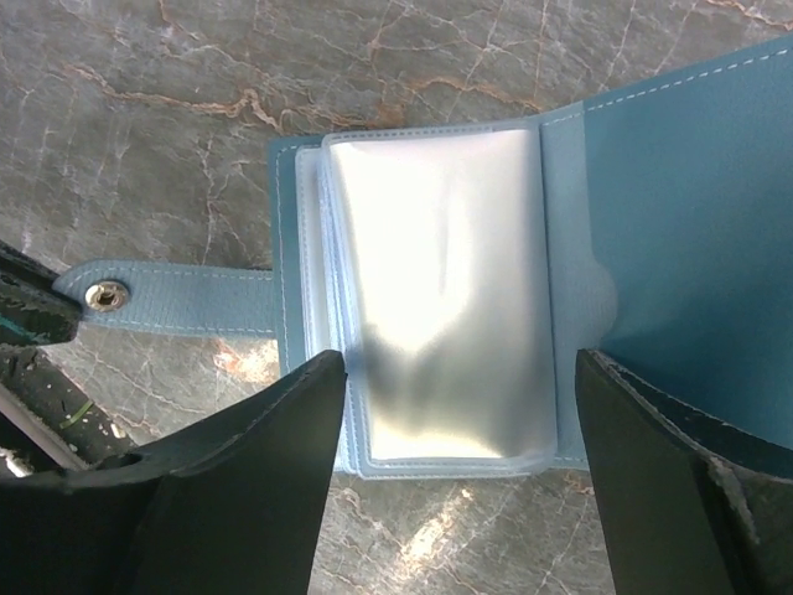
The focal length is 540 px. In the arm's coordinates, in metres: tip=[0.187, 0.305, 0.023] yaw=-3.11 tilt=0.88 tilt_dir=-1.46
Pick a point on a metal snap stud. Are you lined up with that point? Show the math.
Metal snap stud: pixel (105, 295)
Where the gripper would land if lowered straight down: (460, 361)
Offset right in the picture ≈ -0.092 m
Offset up in the picture ≈ 0.019 m
Picture right, in the arm's axes = (cos(yaw), sin(yaw)) = (cos(-3.11), sin(-3.11)) = (-1.000, -0.032)
Picture up, in the arm's axes = (-sin(yaw), cos(yaw)) = (0.032, -1.000)
Move = offset right × picture right + offset up × picture up = -0.092 × (-1.000, -0.032) + 0.019 × (0.032, -1.000) = (0.093, -0.016) m
Target = tip + move = (0.187, 0.305) + (0.093, -0.016) = (0.280, 0.289) m
Distance to move = √(0.093² + (-0.016)²) = 0.094 m
Lined up (within 0.02 m)? 0.094 ≥ 0.02, so no
